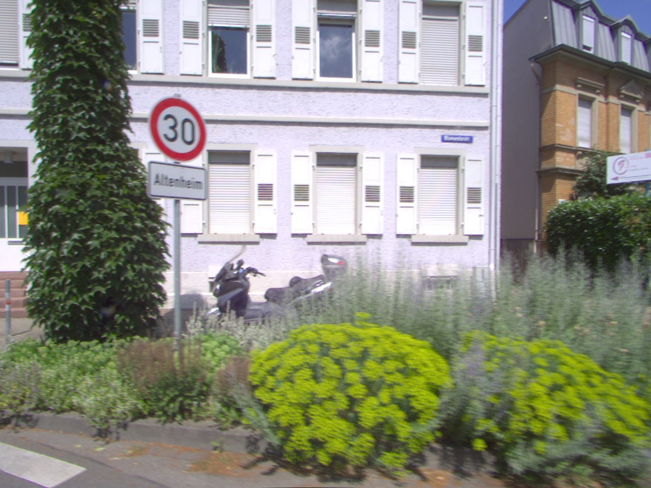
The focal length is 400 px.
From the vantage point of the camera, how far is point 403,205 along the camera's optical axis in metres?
9.77

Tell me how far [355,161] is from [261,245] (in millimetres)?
3009

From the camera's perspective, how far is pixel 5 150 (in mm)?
9044

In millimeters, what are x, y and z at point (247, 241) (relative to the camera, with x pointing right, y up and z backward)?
(-1858, 50, -9351)

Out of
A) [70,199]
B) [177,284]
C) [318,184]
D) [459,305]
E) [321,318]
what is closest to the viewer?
[459,305]

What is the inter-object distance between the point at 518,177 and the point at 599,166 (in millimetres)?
3150

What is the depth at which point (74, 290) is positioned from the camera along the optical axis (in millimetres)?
3956

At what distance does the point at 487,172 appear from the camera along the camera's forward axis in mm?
10072

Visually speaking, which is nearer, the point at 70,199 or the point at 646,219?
the point at 70,199

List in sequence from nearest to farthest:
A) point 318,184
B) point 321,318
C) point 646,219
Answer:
point 321,318 < point 318,184 < point 646,219

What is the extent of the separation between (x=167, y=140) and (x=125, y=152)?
125 centimetres

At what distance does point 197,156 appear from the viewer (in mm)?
3899

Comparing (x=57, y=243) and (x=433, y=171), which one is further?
(x=433, y=171)

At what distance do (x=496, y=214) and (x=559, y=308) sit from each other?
20.8 feet

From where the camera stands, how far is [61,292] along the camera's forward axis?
3.93 m

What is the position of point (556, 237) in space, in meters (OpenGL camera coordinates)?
(7.52, 0.19, -13.37)

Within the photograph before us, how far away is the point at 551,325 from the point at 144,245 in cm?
434

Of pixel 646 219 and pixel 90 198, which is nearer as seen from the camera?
pixel 90 198

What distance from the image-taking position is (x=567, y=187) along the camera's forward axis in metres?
14.7

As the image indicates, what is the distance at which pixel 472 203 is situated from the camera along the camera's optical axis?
9976 millimetres

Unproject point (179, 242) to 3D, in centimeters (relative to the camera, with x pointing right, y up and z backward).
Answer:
(-334, 3, -901)

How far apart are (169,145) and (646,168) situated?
1291 cm

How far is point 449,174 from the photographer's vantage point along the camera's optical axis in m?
10.1
